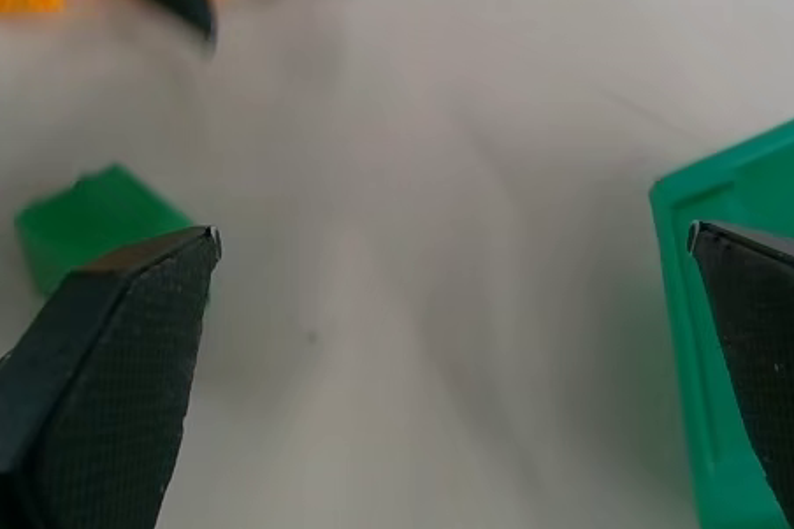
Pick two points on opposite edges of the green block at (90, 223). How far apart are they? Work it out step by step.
Physical size ≈ 3.7 cm
Opposite edges: (24, 255), (154, 193)
Size in the image = √((154 - 24)² + (255 - 193)²) = 144 px
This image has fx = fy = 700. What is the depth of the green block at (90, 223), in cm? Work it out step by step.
Depth = focal length × physical size / size in the image = 700 × 3.7 / 144 = 18.0 cm
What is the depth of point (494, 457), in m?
0.185
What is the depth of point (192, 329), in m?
0.090
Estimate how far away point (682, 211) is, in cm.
21.5
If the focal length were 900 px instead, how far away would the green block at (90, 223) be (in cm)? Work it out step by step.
Depth = focal length × physical size / size in the image = 900 × 3.7 / 144 = 23.1 cm
